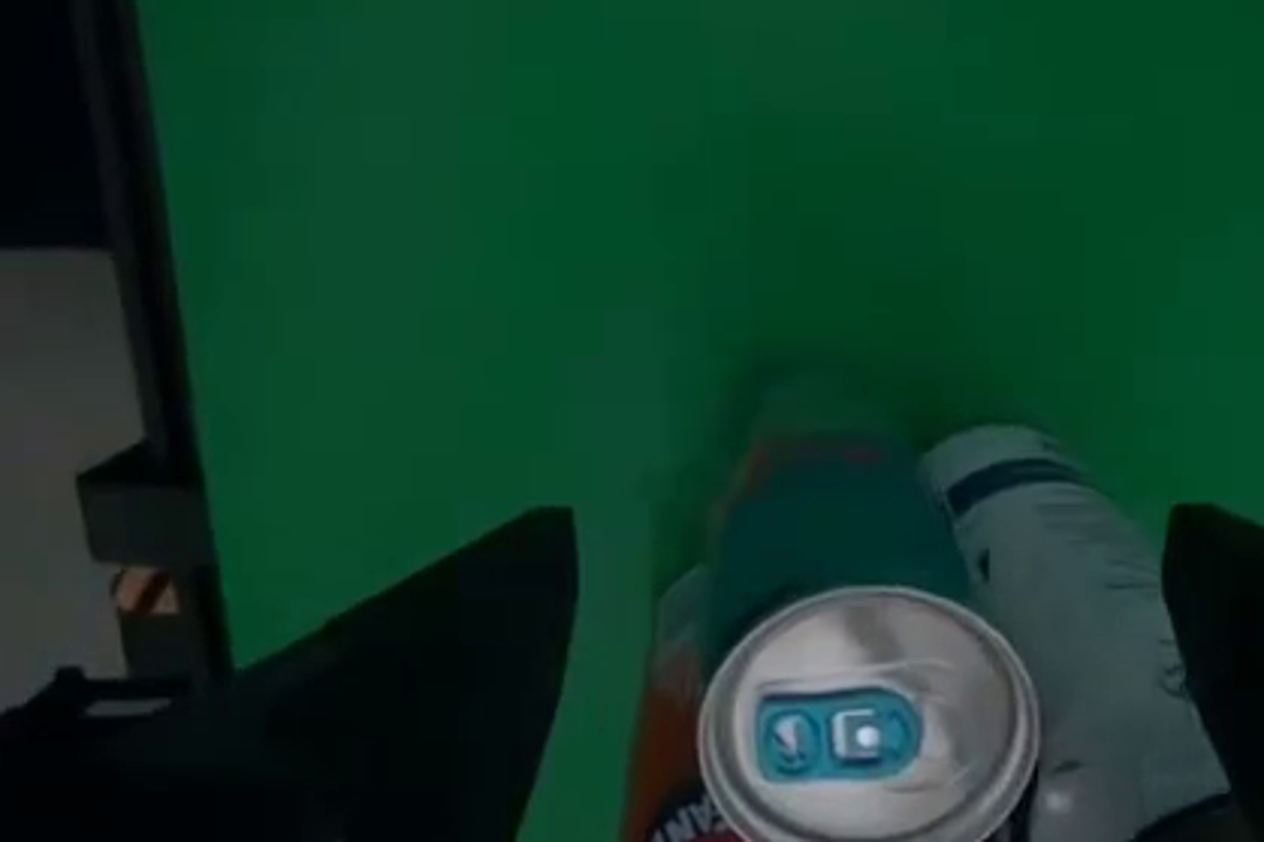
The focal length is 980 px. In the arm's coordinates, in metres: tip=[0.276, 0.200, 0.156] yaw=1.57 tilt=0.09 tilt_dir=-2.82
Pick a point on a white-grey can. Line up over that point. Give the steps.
White-grey can: pixel (1060, 559)
Going straight down, the gripper lands at: (818, 286)
Gap right in the picture ≈ 0.045 m
Gap up in the picture ≈ -0.038 m
Picture right, in the arm's axes = (cos(yaw), sin(yaw)) = (cos(1.57), sin(1.57)) = (0.001, 1.000)
Picture up, in the arm's axes = (-sin(yaw), cos(yaw)) = (-1.000, 0.001)
Move = gap right × picture right + gap up × picture up = 0.045 × (0.001, 1.000) + (-0.038) × (-1.000, 0.001) = (0.038, 0.045) m
Target = tip + move = (0.276, 0.200) + (0.038, 0.045) = (0.314, 0.245) m
Distance to move = √(0.038² + 0.045²) = 0.059 m
Already lined up (within 0.02 m)? 0.059 ≥ 0.02, so no
